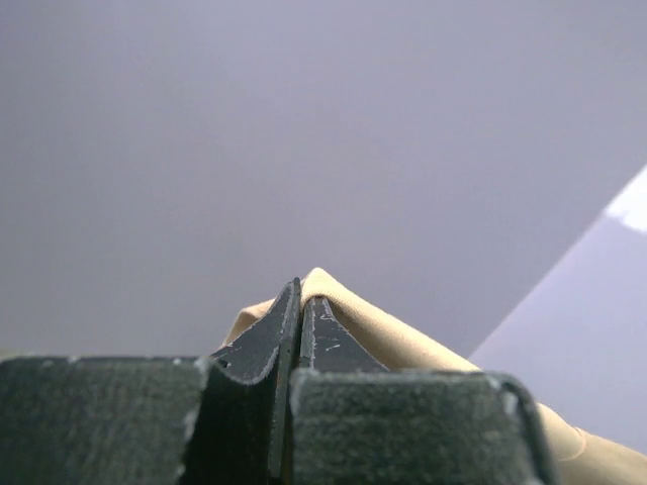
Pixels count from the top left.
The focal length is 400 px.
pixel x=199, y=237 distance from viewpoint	74 cm
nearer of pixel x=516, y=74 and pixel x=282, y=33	pixel x=282, y=33
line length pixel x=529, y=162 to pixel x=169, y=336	84 cm
